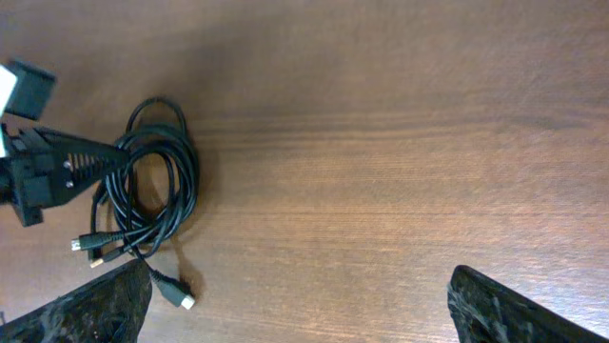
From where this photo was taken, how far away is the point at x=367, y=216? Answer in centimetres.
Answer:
28.9 centimetres.
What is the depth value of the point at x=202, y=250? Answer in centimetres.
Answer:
32.7 centimetres.
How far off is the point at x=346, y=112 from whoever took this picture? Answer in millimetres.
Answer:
318 millimetres.
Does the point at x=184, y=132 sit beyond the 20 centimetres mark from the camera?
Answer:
Yep.
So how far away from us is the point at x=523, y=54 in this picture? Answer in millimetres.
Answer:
284 millimetres.
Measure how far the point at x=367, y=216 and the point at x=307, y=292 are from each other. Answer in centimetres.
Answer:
9.1 centimetres.
